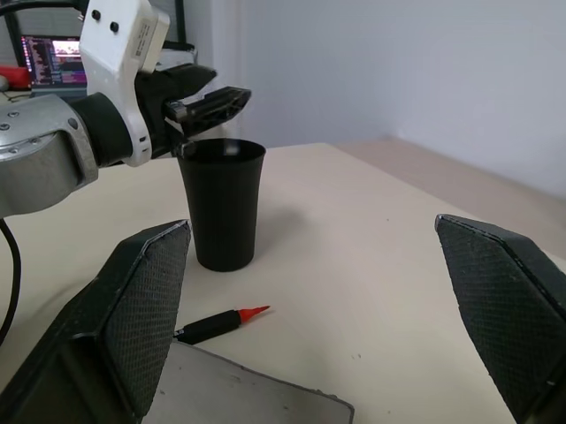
distance from camera to the surface at (127, 280) ... 0.065 meters.
the surface at (119, 407) range from camera ... 0.064 meters.
more distant: the surface at (110, 53) or the surface at (212, 266) ... The surface at (212, 266).
